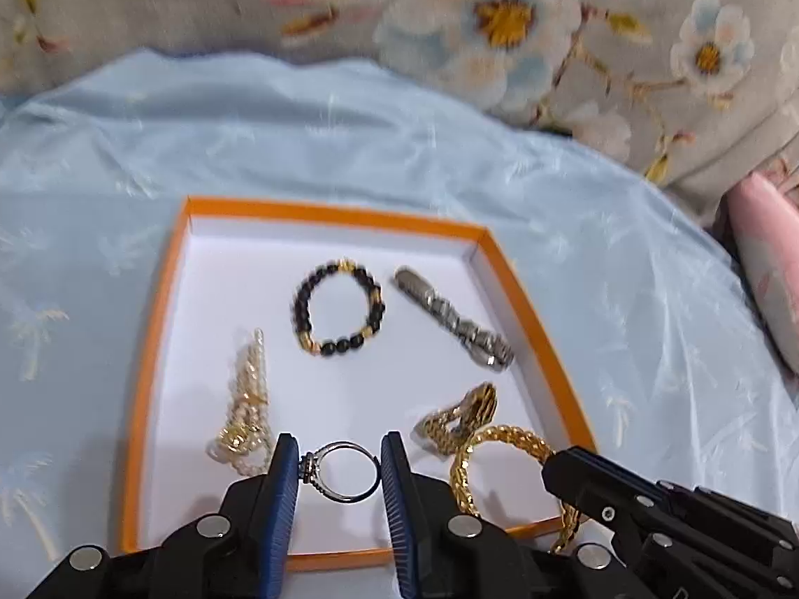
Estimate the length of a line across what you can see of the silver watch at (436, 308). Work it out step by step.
True span ≈ 9.0 cm
Edge pixels: (393, 276), (510, 364)
Span in the image = √((510 - 393)² + (364 - 276)²) = 146 px
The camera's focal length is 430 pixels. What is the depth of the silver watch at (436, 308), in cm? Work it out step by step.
Distance = focal length × true span / span in the image = 430 × 9.0 / 146 = 26.5 cm
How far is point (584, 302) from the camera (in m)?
0.307
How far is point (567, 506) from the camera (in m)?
0.153
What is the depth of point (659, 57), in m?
0.330
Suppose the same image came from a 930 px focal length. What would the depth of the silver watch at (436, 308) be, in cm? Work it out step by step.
Distance = focal length × true span / span in the image = 930 × 9.0 / 146 = 57.3 cm
